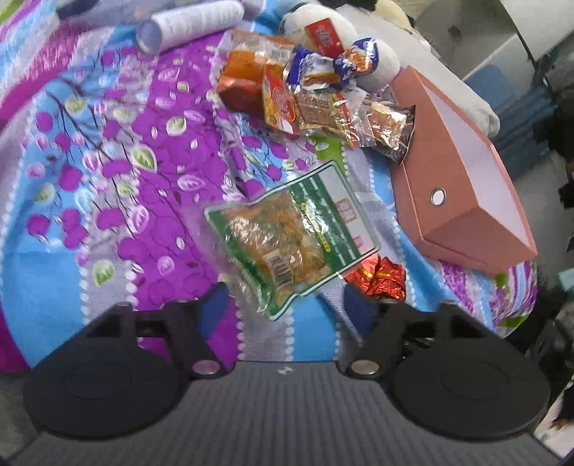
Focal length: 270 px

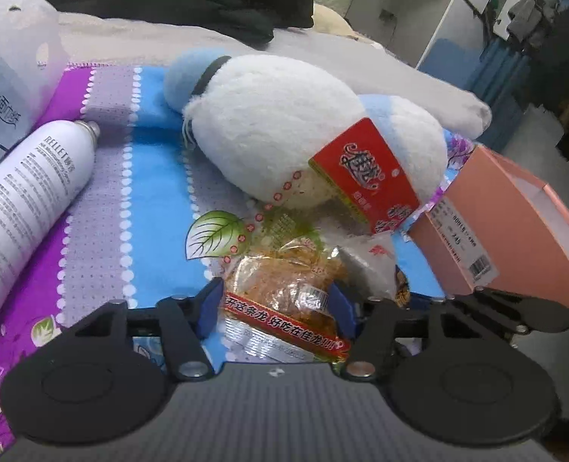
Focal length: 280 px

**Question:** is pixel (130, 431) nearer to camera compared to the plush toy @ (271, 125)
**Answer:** Yes.

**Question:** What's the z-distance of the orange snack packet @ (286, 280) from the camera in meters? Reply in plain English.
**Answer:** Estimated at 0.16 m.

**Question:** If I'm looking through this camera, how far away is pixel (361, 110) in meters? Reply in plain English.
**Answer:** Close to 0.20 m.

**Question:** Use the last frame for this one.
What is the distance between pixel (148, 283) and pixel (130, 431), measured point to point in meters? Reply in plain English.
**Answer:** Estimated: 0.12 m.

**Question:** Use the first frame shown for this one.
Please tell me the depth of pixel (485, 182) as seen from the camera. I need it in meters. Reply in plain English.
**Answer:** I'd say 0.52 m.

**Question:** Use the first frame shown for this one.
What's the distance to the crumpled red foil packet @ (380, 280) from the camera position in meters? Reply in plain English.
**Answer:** Roughly 0.26 m from the viewpoint.

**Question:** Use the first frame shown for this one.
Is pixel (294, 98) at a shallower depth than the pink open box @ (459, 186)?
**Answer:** No.

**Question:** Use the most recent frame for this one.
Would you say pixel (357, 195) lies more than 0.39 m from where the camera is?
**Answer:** No.

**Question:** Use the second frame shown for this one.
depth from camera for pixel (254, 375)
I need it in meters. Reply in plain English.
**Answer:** Somewhere near 0.06 m.

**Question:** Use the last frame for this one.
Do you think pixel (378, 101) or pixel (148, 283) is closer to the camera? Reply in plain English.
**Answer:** Pixel (148, 283), it seems.

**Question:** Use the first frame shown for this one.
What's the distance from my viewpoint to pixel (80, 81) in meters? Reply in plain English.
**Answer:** Roughly 0.18 m.

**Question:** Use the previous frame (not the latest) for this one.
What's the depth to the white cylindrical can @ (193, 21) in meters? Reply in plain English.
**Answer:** I'd say 0.28 m.

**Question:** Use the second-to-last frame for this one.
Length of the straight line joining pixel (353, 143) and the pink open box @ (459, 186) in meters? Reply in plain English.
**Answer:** Approximately 0.15 m.

